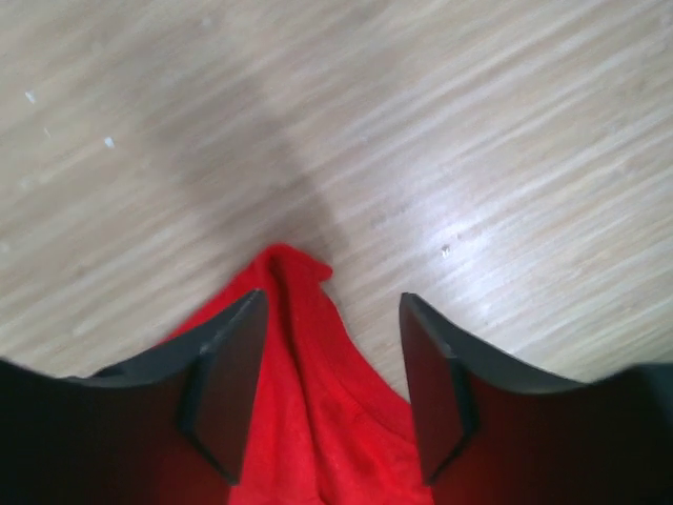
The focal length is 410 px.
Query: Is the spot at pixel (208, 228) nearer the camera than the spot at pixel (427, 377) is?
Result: Nope
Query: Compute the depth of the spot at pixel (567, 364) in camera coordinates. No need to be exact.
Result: The spot at pixel (567, 364) sits about 22 centimeters away.
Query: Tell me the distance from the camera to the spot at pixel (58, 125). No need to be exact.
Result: Close to 18 centimeters.
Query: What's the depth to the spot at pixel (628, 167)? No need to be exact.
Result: Looks like 20 centimeters.
